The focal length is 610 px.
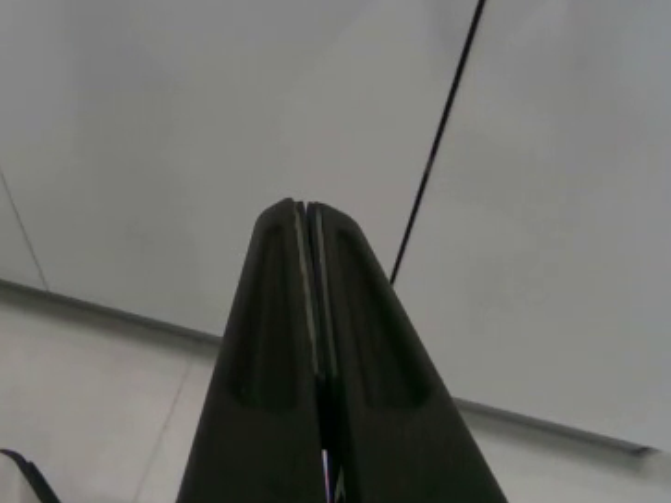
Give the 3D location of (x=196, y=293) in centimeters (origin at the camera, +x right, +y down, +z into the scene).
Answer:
(-15.3, 4.6, 65.4)

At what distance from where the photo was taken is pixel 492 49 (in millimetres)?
395

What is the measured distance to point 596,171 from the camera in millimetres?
457

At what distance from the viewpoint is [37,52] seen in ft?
1.440

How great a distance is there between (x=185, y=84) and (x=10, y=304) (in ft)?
1.747

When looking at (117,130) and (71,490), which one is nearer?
(117,130)

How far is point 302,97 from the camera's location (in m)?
0.440

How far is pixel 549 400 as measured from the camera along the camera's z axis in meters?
0.708

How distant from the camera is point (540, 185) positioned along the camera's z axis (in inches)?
18.70

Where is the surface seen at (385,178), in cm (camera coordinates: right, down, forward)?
(3.8, -5.8, 49.1)

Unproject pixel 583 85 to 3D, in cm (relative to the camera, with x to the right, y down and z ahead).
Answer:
(15.7, -10.6, 40.8)

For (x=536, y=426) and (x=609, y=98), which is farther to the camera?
(x=536, y=426)

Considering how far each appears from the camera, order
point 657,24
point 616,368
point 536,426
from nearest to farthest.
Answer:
point 657,24
point 616,368
point 536,426

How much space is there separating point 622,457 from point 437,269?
434mm

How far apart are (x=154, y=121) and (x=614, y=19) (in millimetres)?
327

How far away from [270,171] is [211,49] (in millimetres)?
117

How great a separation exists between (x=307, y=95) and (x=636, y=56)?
208mm

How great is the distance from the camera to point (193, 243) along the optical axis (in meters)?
0.589

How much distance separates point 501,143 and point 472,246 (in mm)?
115

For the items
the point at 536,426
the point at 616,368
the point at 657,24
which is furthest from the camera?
the point at 536,426

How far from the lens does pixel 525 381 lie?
27.08 inches

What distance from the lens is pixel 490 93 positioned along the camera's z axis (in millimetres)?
419

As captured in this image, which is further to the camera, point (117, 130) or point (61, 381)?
point (61, 381)
